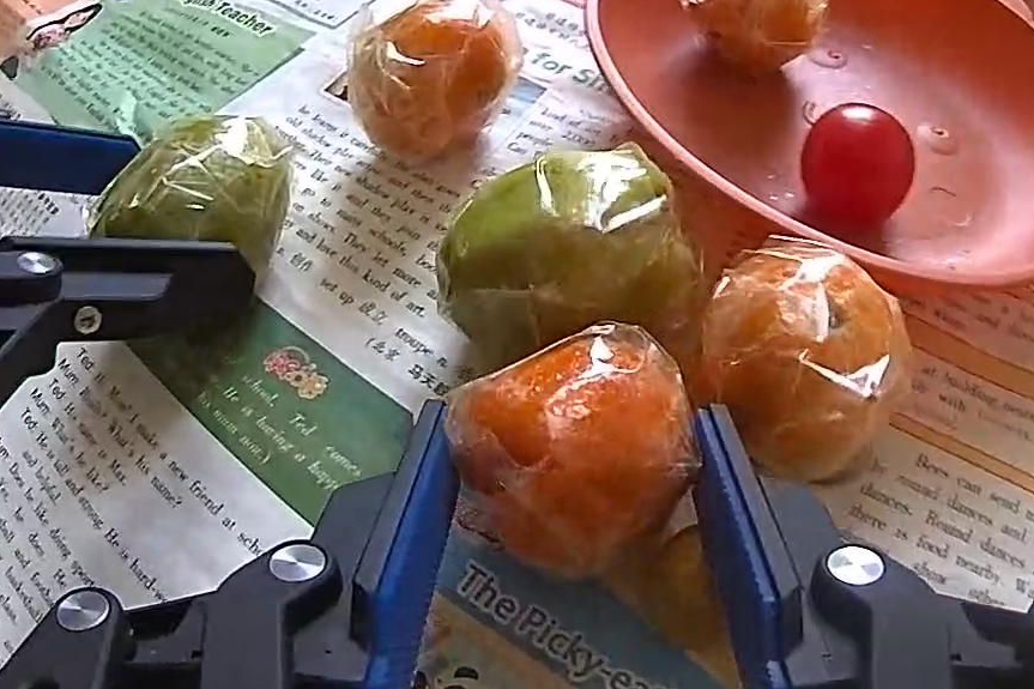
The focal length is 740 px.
Query: From this view, does the orange fruit near (579, 440) appear narrower than 2 cm?
[A] Yes [B] No
Result: B
Query: Seen from the wrist camera, is moving the red cherry tomato near (858, 153) toward the orange fruit near (579, 440) a move to the right or to the left?
[A] left [B] right
Result: A
Query: Horizontal direction for moving the red cherry tomato near (858, 153) to the green fruit near (572, 240)? (left/right)
[A] left [B] right
Result: A
Query: So to get the orange fruit near (579, 440) to the red cherry tomato near (858, 153), are we moving it closer to the camera or farther from the camera?
[A] farther [B] closer
Result: A
Query: The orange fruit near (579, 440) stays put; to reach it, must the shallow orange plastic dish near (1017, 164) move farther from the camera or closer to it?
[A] farther [B] closer
Result: B
Query: In camera-relative terms, what left/right, up/down and forward/back movement carries the shallow orange plastic dish near (1017, 164) to the position of the green fruit near (572, 240)?
[A] left 12.3 cm / down 2.1 cm / back 4.9 cm [B] right 12.3 cm / up 2.1 cm / back 4.9 cm [C] right 12.3 cm / down 2.1 cm / back 4.9 cm [D] left 12.3 cm / up 2.1 cm / back 4.9 cm
Result: A
Query: Picture-wise, is the red cherry tomato near (858, 153) up or down from the orange fruit near (579, 440)?
[A] up [B] down
Result: A
